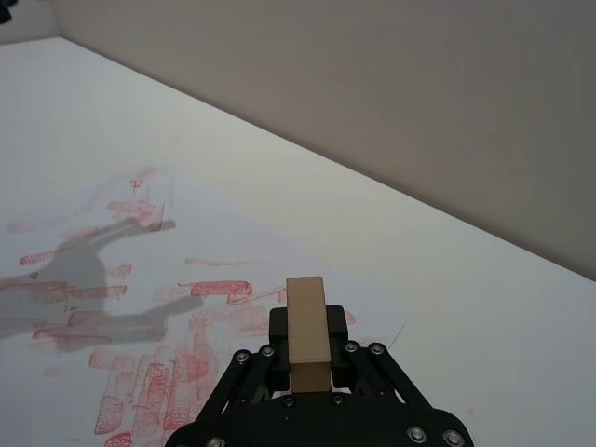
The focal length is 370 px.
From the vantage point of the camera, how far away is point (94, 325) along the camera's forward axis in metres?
0.229

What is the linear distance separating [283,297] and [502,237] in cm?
21.6

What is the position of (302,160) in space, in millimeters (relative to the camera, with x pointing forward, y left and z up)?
(392, -2, 67)

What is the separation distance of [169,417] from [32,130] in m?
0.358

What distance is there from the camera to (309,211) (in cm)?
33.0

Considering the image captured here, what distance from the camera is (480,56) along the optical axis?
285mm

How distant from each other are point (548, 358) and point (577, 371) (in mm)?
17

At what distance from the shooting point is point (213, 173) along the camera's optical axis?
360 millimetres

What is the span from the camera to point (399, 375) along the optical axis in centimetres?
12.7

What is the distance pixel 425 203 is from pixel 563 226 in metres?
0.116

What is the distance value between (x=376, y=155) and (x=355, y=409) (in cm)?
30.2

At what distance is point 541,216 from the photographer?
12.19 inches

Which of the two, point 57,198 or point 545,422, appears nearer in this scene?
point 545,422

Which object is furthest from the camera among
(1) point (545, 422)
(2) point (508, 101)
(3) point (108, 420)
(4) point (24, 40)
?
(4) point (24, 40)

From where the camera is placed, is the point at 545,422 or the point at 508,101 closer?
the point at 545,422

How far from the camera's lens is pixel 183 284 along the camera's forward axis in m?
0.259

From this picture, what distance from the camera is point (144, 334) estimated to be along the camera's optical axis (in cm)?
22.8

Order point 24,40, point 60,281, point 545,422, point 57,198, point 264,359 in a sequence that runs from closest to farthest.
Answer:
1. point 264,359
2. point 545,422
3. point 60,281
4. point 57,198
5. point 24,40

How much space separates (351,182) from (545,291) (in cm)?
18.9

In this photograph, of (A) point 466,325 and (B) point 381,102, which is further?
(B) point 381,102

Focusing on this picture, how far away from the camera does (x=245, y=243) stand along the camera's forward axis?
0.294 metres

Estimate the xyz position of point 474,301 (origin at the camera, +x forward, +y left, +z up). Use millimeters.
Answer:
(270, -129, -58)

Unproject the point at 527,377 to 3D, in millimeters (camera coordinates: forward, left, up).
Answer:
(230, -145, -98)
